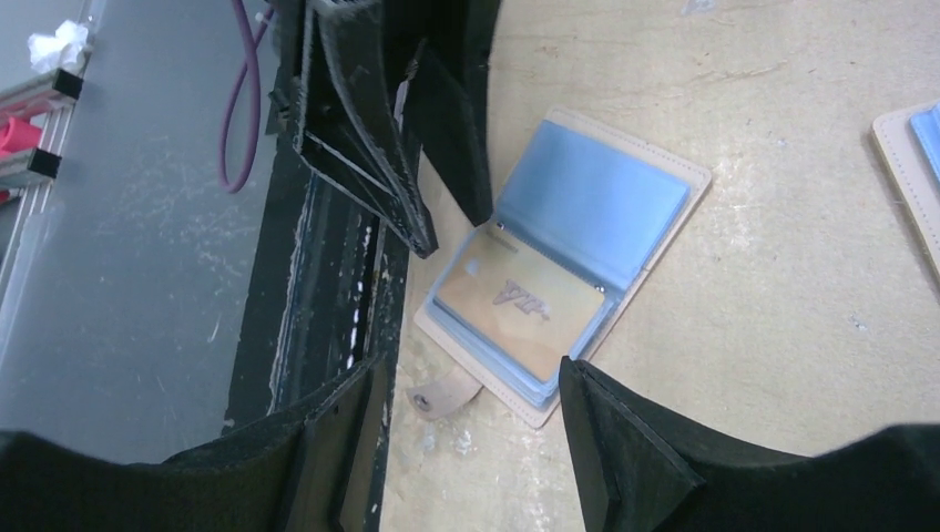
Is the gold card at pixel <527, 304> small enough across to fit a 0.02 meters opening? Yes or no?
No

